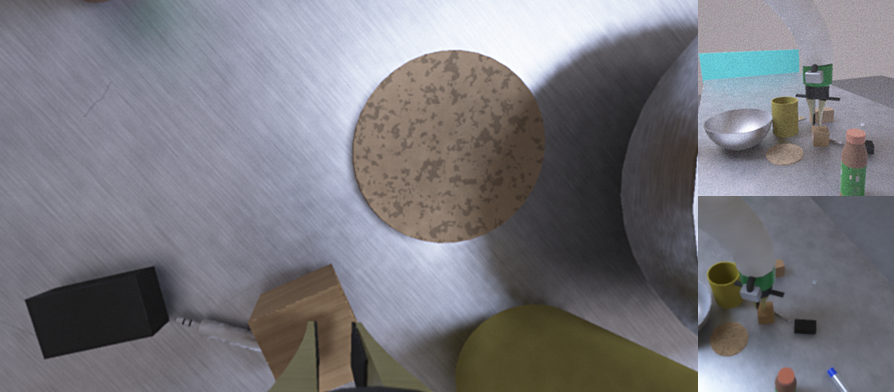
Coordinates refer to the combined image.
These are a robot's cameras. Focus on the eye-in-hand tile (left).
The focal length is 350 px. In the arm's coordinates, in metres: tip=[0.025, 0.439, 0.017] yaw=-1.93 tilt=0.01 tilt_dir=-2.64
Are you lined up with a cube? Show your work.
Cube: pixel (290, 324)
Spot straight below the gripper: (331, 329)
Gap right in the image ≈ -0.018 m
Gap up in the image ≈ 0.002 m
Image right, in the arm's axes = (cos(yaw), sin(yaw)) = (cos(-1.93), sin(-1.93)) = (-0.352, -0.936)
Image up, in the arm's axes = (-sin(yaw), cos(yaw)) = (0.936, -0.352)
Move = gap right · image right + gap up · image up = -0.018 · (-0.352, -0.936) + 0.002 · (0.936, -0.352) = (0.008, 0.016) m
Target = tip + move = (0.025, 0.439) + (0.008, 0.016) = (0.033, 0.455) m
Length of the move = √(0.008² + 0.016²) = 0.018 m
Lined up (within 0.02 m)? 0.018 < 0.02, so yes
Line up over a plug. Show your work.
Plug: pixel (223, 333)
Spot straight below the gripper: (331, 329)
Gap right in the image ≈ -0.054 m
Gap up in the image ≈ -0.016 m
Image right, in the arm's axes = (cos(yaw), sin(yaw)) = (cos(-1.93), sin(-1.93)) = (-0.352, -0.936)
Image up, in the arm's axes = (-sin(yaw), cos(yaw)) = (0.936, -0.352)
Move = gap right · image right + gap up · image up = -0.054 · (-0.352, -0.936) + (-0.016) · (0.936, -0.352) = (0.004, 0.056) m
Target = tip + move = (0.025, 0.439) + (0.004, 0.056) = (0.029, 0.495) m
Length of the move = √(0.004² + 0.056²) = 0.056 m
Already lined up (within 0.02 m)? 0.056 ≥ 0.02, so no
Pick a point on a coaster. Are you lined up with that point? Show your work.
Coaster: pixel (448, 147)
Spot straight below the gripper: (331, 329)
Gap right in the image ≈ 0.059 m
Gap up in the image ≈ 0.080 m
Image right, in the arm's axes = (cos(yaw), sin(yaw)) = (cos(-1.93), sin(-1.93)) = (-0.352, -0.936)
Image up, in the arm's axes = (-sin(yaw), cos(yaw)) = (0.936, -0.352)
Move = gap right · image right + gap up · image up = 0.059 · (-0.352, -0.936) + 0.080 · (0.936, -0.352) = (0.054, -0.083) m
Target = tip + move = (0.025, 0.439) + (0.054, -0.083) = (0.079, 0.356) m
Length of the move = √(0.054² + (-0.083)²) = 0.099 m
Lined up (within 0.02 m)? 0.099 ≥ 0.02, so no
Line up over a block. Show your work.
Block: pixel (98, 312)
Spot straight below the gripper: (331, 329)
Gap right in the image ≈ -0.110 m
Gap up in the image ≈ -0.002 m
Image right, in the arm's axes = (cos(yaw), sin(yaw)) = (cos(-1.93), sin(-1.93)) = (-0.352, -0.936)
Image up, in the arm's axes = (-sin(yaw), cos(yaw)) = (0.936, -0.352)
Move = gap right · image right + gap up · image up = -0.110 · (-0.352, -0.936) + (-0.002) · (0.936, -0.352) = (0.037, 0.104) m
Target = tip + move = (0.025, 0.439) + (0.037, 0.104) = (0.062, 0.543) m
Length of the move = √(0.037² + 0.104²) = 0.110 m
Already lined up (within 0.02 m)? 0.110 ≥ 0.02, so no
